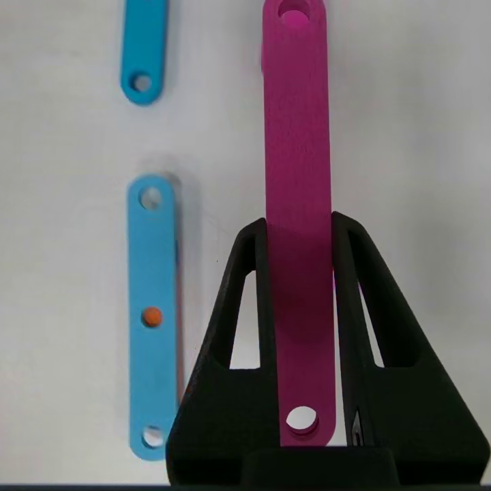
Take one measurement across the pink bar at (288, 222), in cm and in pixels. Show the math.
True size ~ 2.0 cm
Edges: (265, 223), (331, 221)
Apparent size = sqrt((331 - 265)**2 + (223 - 221)**2) = 66 px
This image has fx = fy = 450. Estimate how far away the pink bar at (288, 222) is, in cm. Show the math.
Depth = focal length * true size / apparent size = 450 * 2.0 / 66 = 13.6 cm
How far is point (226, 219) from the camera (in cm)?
19.7
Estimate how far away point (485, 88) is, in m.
0.19
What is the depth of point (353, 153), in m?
0.19
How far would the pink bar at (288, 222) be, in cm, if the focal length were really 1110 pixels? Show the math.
Depth = focal length * true size / apparent size = 1110 * 2.0 / 66 = 33.6 cm
